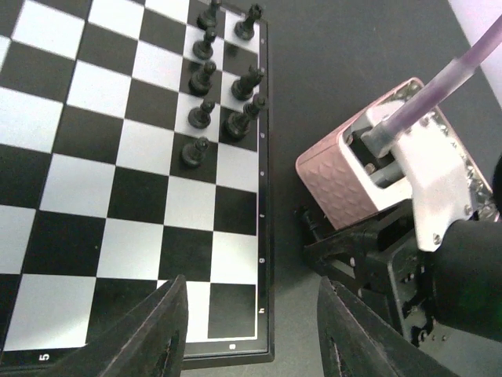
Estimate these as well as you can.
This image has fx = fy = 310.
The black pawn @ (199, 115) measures 1.3 centimeters across.
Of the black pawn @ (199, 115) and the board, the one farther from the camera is the black pawn.
